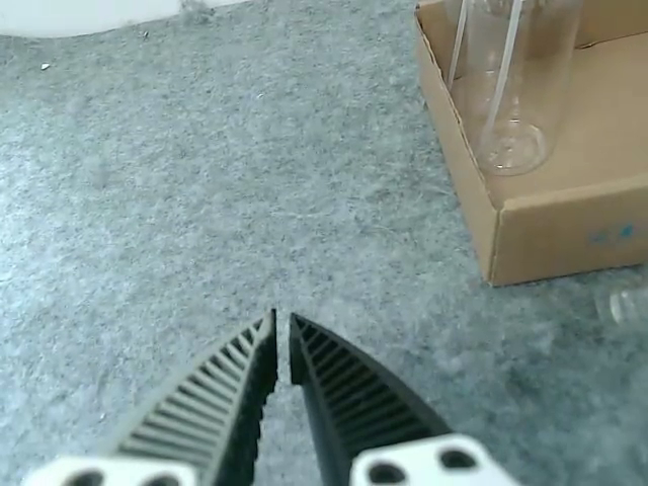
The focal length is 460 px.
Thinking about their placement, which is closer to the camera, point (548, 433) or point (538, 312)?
point (548, 433)

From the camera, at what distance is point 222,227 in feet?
0.84

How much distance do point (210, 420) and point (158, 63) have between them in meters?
0.37

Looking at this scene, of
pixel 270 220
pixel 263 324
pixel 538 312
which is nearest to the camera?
pixel 263 324

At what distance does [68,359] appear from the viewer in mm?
230

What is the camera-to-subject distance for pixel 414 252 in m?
0.22

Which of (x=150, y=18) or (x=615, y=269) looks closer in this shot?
(x=615, y=269)

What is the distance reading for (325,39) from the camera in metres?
0.34

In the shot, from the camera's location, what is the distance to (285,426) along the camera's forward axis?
0.18 meters

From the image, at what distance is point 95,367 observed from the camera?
22.3 cm

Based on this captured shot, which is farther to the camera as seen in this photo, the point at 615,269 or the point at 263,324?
the point at 615,269

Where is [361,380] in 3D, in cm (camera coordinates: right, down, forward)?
(0.9, 3.0, 10.1)

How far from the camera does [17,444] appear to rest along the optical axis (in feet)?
0.69

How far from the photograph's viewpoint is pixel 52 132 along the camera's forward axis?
35.8cm

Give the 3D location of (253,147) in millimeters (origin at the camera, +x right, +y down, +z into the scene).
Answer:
(-44, -61, 291)

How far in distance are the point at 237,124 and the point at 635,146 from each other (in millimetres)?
229

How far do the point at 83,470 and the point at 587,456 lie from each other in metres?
0.16

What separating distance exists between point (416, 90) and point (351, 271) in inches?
5.30

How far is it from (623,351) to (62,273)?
28.1 centimetres

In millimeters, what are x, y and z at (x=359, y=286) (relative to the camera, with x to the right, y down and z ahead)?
(17, 20, 214)

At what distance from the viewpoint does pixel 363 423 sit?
8.8cm

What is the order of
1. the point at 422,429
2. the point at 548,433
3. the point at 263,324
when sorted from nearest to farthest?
the point at 422,429, the point at 263,324, the point at 548,433

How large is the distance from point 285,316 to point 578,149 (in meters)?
0.17
